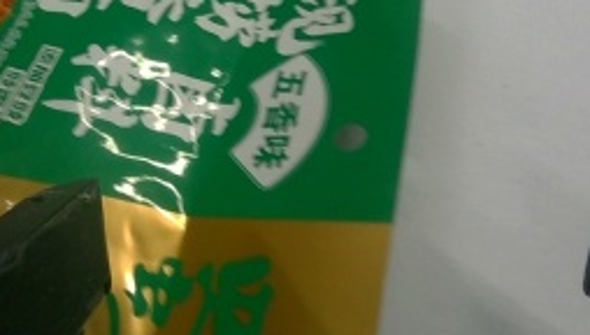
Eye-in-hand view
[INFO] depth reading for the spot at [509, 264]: 0.127 meters
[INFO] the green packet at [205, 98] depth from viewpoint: 0.144 meters
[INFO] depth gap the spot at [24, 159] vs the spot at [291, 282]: 0.026 meters
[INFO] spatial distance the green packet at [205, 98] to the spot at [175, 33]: 0.025 meters
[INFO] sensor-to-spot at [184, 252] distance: 0.123 meters
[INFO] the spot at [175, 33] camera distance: 0.153 meters
